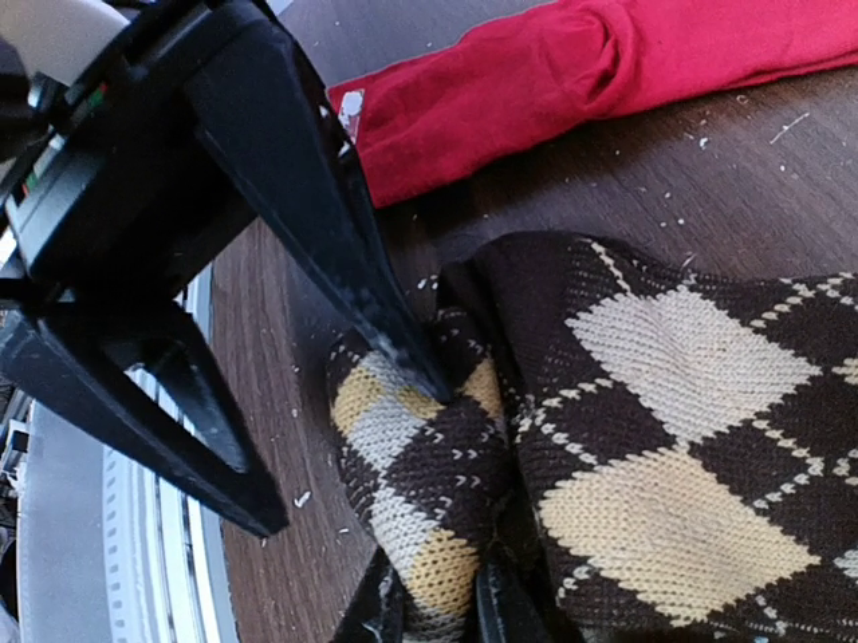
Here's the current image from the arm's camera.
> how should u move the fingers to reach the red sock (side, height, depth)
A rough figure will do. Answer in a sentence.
Go 0.04 m to the right, 0.11 m up and 0.09 m forward.
